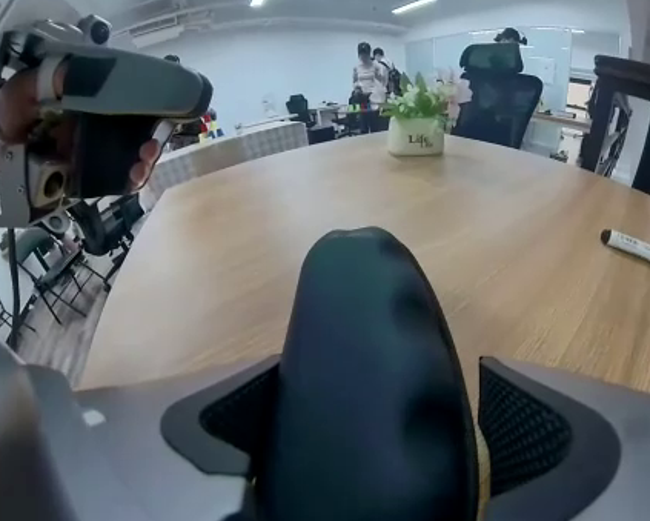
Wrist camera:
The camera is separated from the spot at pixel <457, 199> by 25 centimeters.
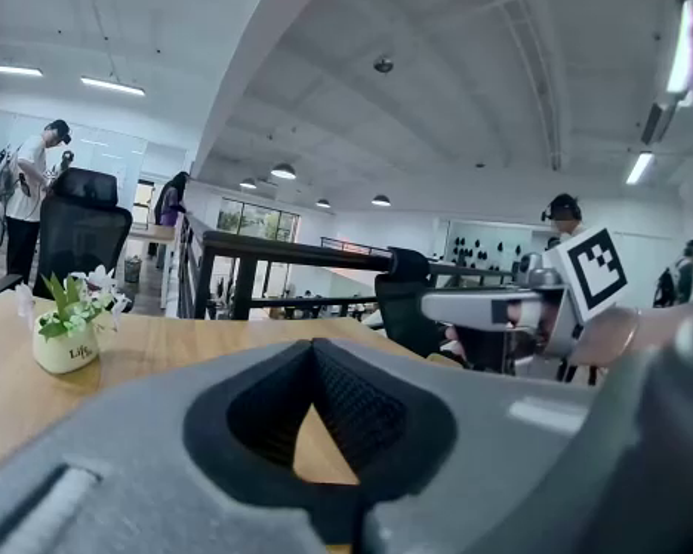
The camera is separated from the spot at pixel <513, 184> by 439 centimeters.
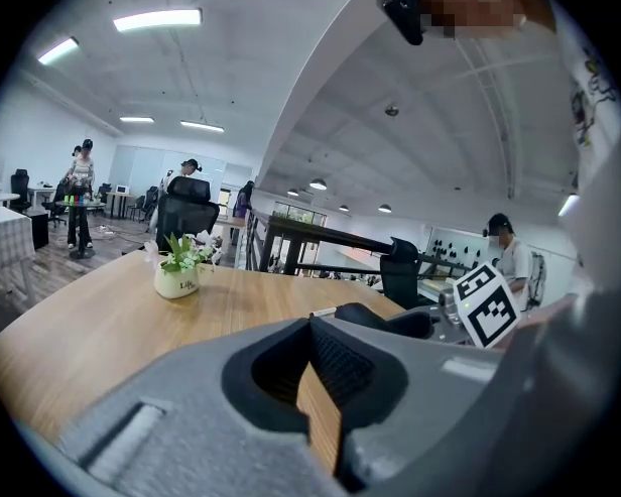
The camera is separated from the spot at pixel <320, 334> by 9 centimeters.
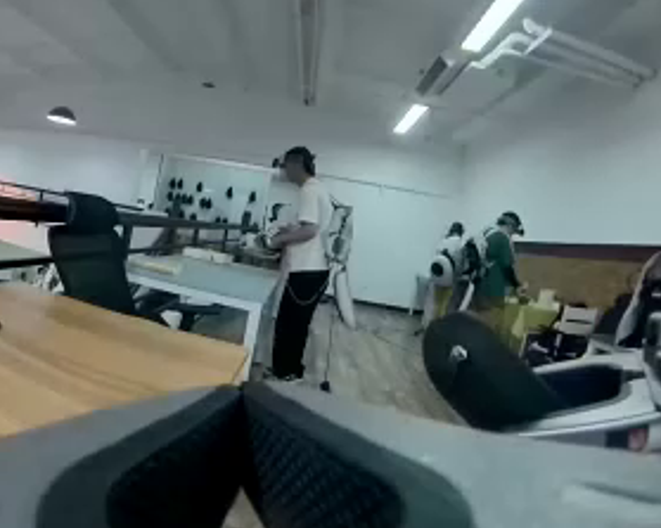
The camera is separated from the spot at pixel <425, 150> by 596 centimeters.
